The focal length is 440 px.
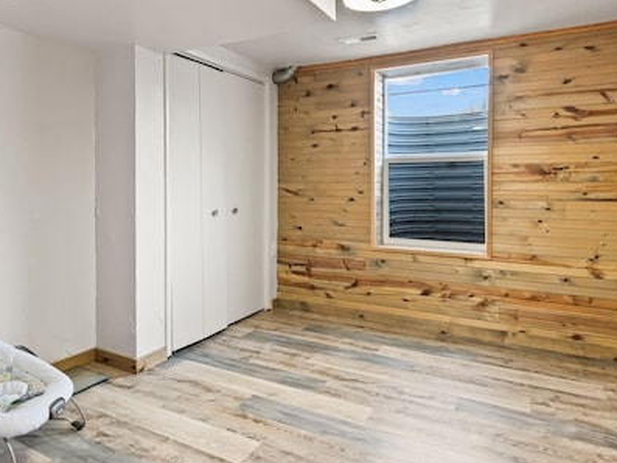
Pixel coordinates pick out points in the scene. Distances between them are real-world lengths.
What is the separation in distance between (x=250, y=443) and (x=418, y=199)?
2505mm

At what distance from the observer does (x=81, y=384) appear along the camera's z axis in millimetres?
2599

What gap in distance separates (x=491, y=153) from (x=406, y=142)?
73cm

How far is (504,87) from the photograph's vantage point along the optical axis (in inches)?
131

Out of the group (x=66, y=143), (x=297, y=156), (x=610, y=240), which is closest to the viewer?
(x=66, y=143)

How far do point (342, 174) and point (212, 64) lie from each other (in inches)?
57.1

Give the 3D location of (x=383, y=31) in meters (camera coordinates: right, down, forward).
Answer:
(0.52, -1.41, 3.08)

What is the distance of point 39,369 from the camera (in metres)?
2.07

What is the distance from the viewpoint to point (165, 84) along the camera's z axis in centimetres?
291

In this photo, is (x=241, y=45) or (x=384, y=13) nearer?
(x=384, y=13)

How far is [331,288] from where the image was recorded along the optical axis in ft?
13.3

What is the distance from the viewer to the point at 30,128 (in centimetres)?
245

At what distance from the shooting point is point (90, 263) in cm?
289

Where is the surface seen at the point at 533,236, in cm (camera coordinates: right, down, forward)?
(162, 3, 335)

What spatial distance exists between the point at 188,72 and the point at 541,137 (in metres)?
2.59

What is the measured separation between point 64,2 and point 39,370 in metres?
1.78

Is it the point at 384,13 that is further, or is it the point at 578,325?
the point at 578,325

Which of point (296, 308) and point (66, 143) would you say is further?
point (296, 308)

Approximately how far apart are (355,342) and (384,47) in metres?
2.31

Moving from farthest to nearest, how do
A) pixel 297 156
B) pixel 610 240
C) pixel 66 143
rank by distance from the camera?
1. pixel 297 156
2. pixel 610 240
3. pixel 66 143

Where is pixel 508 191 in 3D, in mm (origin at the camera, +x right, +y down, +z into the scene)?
(1476, -306, 3394)

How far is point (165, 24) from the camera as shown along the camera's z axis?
2.32 m

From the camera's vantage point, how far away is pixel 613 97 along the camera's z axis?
3062 mm
